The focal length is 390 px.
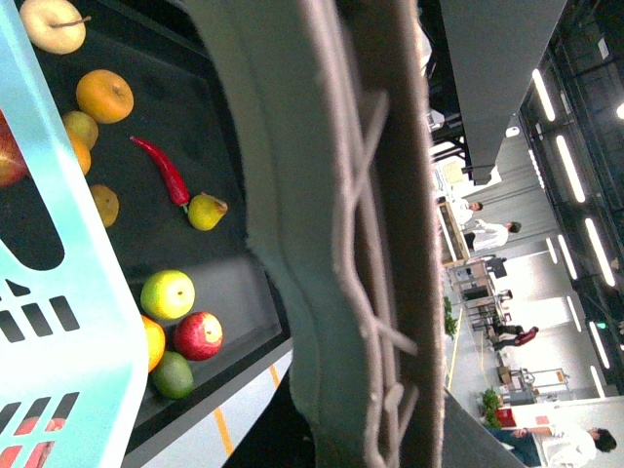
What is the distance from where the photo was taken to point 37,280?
0.703 ft

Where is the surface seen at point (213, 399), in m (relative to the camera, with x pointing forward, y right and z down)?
(0.598, -0.152, 0.250)

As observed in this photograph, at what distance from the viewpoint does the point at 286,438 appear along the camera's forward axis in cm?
6.3

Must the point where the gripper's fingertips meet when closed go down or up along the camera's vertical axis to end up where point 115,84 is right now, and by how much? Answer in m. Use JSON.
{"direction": "up", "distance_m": 0.256}

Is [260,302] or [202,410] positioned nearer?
[202,410]

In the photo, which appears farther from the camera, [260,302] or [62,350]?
[260,302]

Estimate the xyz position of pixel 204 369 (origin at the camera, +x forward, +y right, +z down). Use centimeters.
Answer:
(67.0, -18.5, 22.8)

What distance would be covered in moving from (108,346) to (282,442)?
0.20m

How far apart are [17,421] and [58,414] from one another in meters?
0.02

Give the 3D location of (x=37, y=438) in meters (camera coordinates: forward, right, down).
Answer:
(0.192, -0.137, 0.100)

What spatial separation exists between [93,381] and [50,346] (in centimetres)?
3.8

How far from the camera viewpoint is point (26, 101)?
0.19m

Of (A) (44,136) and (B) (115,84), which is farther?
(B) (115,84)

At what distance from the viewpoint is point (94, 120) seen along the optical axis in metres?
0.59

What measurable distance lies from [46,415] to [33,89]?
16.7 cm

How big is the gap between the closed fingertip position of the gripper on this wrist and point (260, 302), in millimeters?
804

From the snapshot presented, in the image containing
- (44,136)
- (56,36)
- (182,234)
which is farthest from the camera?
(182,234)

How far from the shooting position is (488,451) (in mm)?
60

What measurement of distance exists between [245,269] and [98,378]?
0.65 metres

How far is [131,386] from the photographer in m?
0.22

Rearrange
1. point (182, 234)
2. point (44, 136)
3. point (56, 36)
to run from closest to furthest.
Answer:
point (44, 136)
point (56, 36)
point (182, 234)

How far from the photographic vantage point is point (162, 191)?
2.319ft

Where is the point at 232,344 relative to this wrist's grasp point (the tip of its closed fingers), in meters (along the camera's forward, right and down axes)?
(0.652, -0.162, 0.187)

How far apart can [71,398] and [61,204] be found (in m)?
0.11

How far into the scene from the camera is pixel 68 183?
20.4 cm

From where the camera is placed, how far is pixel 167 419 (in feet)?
1.73
